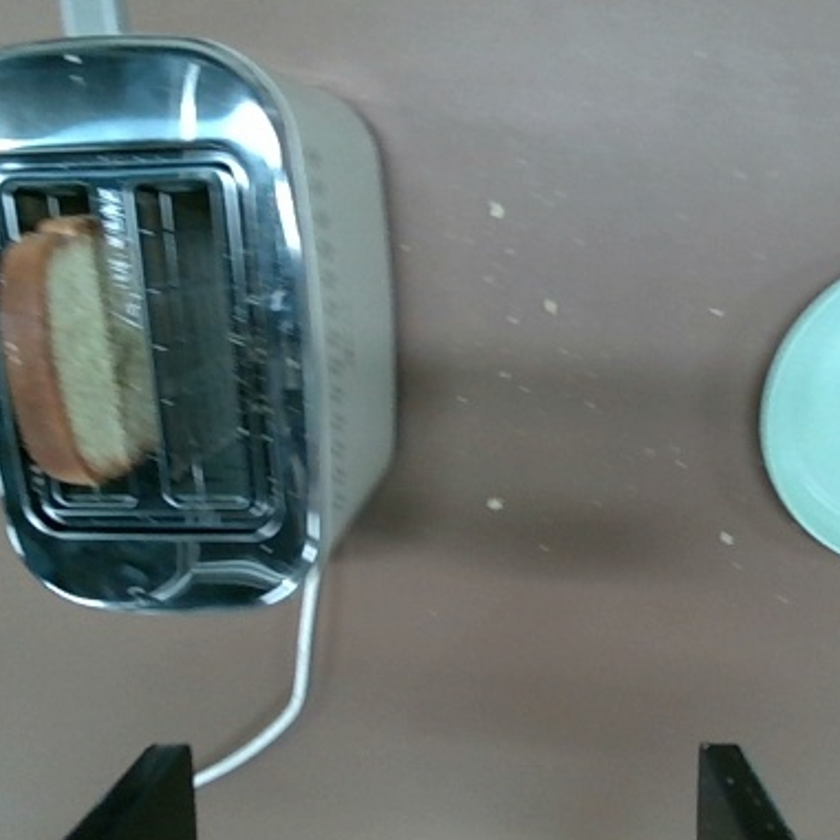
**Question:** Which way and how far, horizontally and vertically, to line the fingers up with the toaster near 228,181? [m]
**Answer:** left 0.100 and up 0.149

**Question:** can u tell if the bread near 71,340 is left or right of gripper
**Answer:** left

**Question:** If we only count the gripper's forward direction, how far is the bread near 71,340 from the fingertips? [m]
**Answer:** 0.174

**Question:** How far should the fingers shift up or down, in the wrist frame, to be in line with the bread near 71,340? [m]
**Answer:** up 0.086

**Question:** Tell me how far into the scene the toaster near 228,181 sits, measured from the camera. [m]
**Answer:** 0.340

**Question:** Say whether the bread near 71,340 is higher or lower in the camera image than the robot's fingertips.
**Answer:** higher

